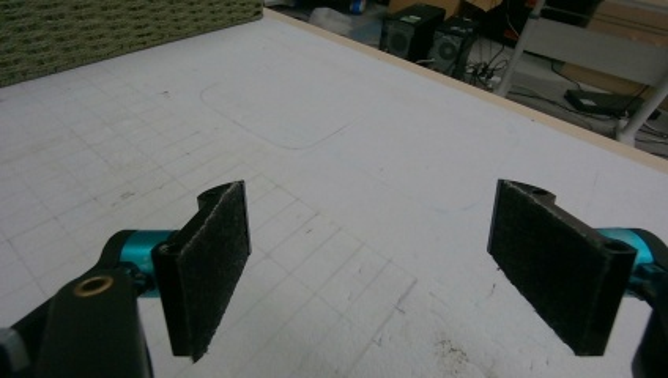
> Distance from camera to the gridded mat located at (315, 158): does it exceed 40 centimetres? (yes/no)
no
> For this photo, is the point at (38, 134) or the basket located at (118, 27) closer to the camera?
point at (38, 134)
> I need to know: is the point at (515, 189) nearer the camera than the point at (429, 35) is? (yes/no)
yes
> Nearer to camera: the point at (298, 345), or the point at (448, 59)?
point at (298, 345)
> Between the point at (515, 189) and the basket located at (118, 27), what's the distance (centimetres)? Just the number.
43
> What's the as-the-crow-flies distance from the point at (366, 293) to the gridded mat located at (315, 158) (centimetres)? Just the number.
13
